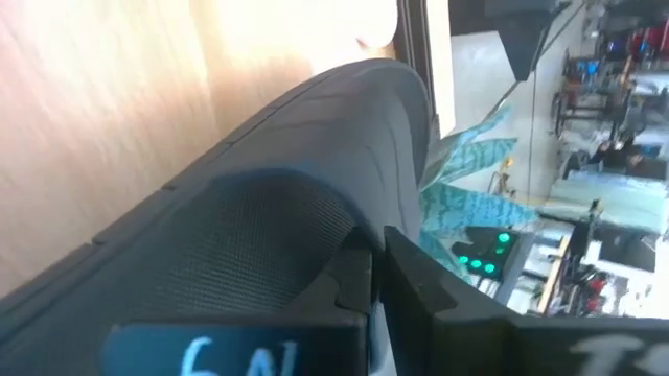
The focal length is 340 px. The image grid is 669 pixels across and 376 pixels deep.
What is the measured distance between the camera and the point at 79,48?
22.0cm

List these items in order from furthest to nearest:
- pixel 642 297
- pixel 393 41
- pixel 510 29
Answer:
1. pixel 642 297
2. pixel 393 41
3. pixel 510 29

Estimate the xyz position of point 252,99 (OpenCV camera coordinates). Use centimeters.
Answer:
(-8.2, -8.7, 33.6)

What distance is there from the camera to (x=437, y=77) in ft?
2.054

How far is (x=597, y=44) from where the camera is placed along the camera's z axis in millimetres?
4227

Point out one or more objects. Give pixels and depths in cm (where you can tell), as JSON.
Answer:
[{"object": "wood plank", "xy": [124, 94], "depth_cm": 24.6}, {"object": "black slide", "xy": [261, 209]}]

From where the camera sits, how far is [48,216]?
21.1 centimetres

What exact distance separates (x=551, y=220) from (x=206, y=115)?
15.128 ft

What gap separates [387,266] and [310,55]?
0.351 m

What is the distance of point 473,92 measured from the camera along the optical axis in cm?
285.5

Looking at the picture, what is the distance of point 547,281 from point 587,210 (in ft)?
4.283

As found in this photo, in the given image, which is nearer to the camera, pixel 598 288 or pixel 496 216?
pixel 496 216

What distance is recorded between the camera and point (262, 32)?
332 millimetres

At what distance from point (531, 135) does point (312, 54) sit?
4.618 meters

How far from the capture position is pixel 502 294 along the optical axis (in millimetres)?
3191

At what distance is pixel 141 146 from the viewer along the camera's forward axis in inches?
10.17

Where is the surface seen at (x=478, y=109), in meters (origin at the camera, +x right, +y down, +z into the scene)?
(1.309, -0.706, 3.032)

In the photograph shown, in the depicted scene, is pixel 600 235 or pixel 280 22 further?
pixel 600 235
